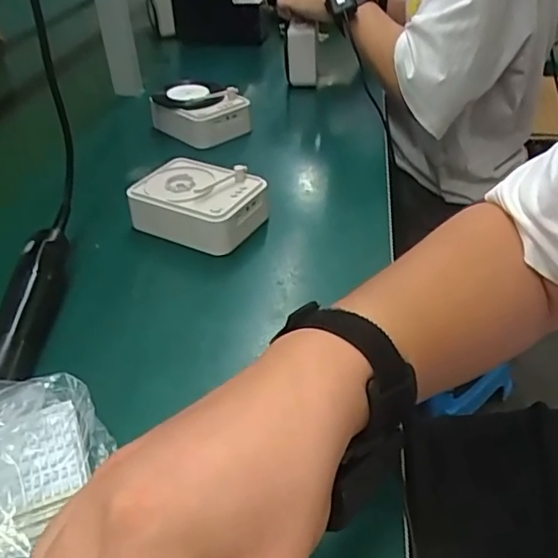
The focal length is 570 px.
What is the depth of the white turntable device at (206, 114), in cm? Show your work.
Opposite edges: (151, 114), (250, 114)
Physical span ≈ 14.2 cm
Apparent span = 250 - 151 = 99 px
Depth = focal length * physical span / apparent span = 570 * 14.2 / 99 = 81.8 cm
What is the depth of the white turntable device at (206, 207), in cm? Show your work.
Opposite edges: (127, 197), (268, 215)
Physical span ≈ 15.4 cm
Apparent span = sqrt((268 - 127)^2 + (215 - 197)^2) = 142 px
Depth = focal length * physical span / apparent span = 570 * 15.4 / 142 = 61.8 cm
